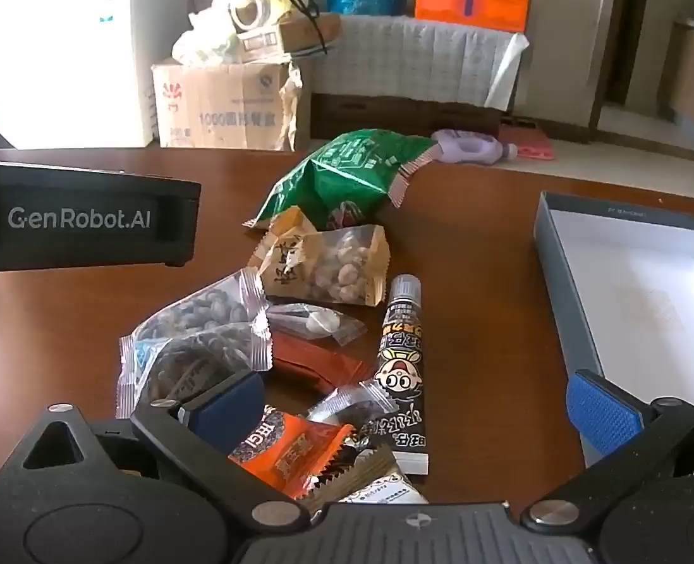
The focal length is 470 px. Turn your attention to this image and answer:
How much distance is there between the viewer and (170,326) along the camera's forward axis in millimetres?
266

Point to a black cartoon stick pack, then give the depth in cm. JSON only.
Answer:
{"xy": [405, 378], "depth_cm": 24.3}

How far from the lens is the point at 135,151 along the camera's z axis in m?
0.538

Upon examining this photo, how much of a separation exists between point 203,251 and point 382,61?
153.4cm

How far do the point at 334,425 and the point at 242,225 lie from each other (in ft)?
0.743

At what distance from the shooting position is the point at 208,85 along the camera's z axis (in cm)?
139.5

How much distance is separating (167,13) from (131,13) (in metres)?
0.313

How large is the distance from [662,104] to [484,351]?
12.580ft

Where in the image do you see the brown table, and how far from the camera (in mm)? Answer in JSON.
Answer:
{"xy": [484, 270], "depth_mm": 350}

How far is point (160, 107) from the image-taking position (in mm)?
1468

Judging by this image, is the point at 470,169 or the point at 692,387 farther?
the point at 470,169

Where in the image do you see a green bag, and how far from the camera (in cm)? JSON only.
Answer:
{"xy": [345, 176], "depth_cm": 33.3}

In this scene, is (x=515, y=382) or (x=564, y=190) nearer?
(x=515, y=382)

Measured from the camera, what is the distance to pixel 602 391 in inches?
4.11

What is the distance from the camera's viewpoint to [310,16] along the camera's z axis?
1.355 meters

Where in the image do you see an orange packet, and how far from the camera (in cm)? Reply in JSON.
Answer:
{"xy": [294, 451], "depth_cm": 19.3}

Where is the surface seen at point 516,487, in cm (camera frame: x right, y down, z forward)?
(7.8, 10.1, 20.2)

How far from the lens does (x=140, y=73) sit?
158.9 cm

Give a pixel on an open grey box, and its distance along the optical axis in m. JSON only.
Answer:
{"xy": [648, 296], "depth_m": 0.316}

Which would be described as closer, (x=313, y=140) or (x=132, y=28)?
(x=132, y=28)

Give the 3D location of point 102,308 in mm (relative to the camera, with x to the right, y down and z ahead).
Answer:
(-175, 20, 303)

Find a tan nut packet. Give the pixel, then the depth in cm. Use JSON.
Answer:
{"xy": [326, 264], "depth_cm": 30.4}

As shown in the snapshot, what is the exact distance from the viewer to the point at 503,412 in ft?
0.791
